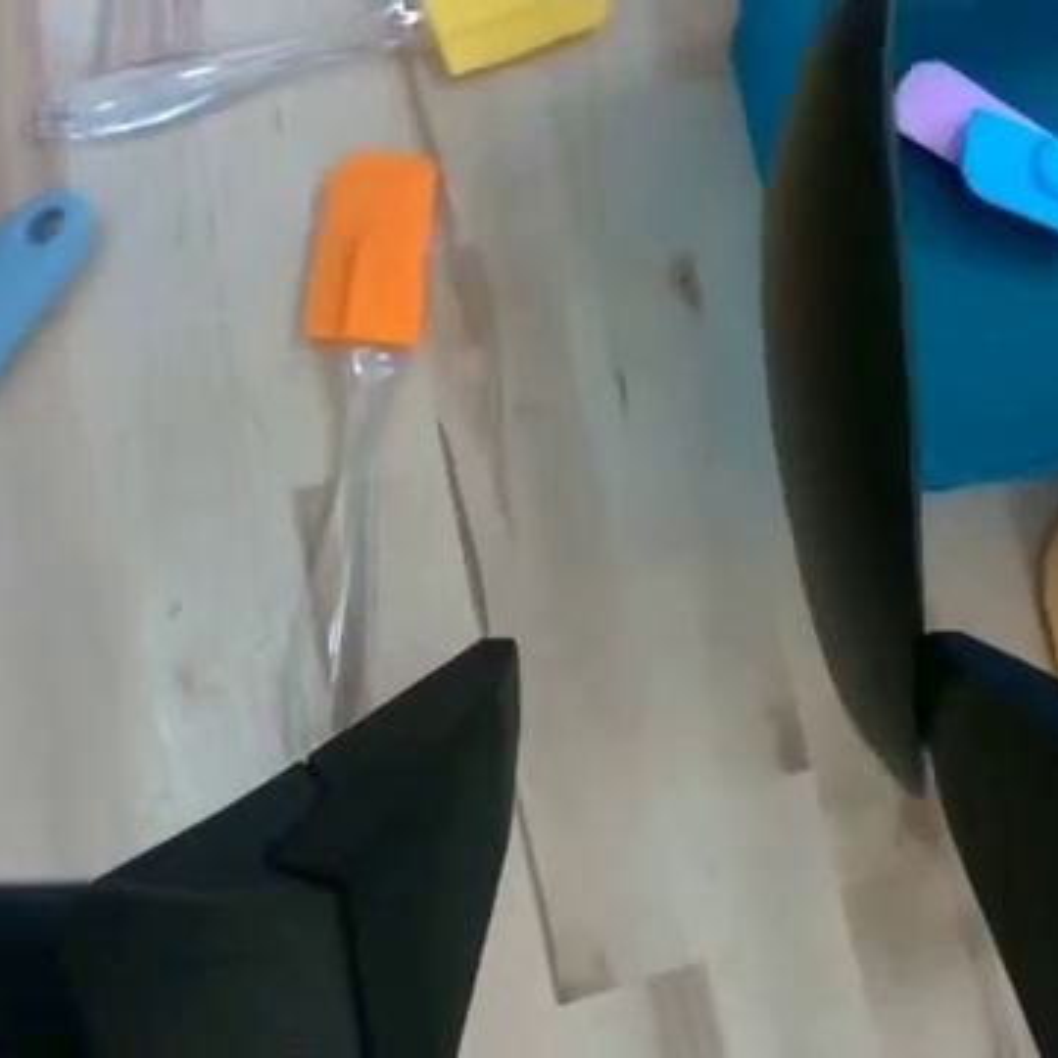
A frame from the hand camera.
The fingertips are 172 mm off the work surface.
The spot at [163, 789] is 0 mm above the work surface.
